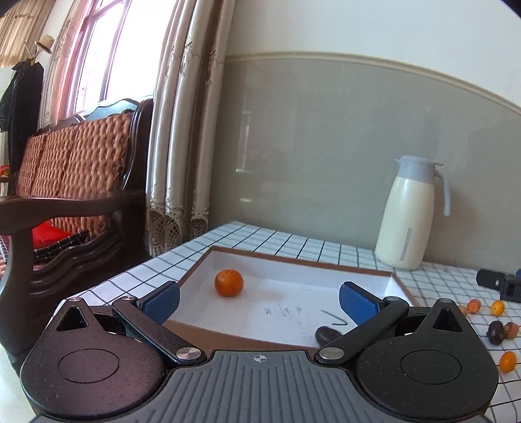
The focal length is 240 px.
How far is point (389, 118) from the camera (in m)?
0.56
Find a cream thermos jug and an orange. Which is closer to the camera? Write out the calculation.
Cream thermos jug: at (409, 207), depth ≈ 48.1 cm
Orange: at (228, 281), depth ≈ 33.6 cm
Compare the depths: 33.6 < 48.1
Closer: orange
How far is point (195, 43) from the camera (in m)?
0.56
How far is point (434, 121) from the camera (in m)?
0.52
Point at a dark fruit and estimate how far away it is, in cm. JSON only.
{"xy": [324, 335], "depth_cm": 24.9}
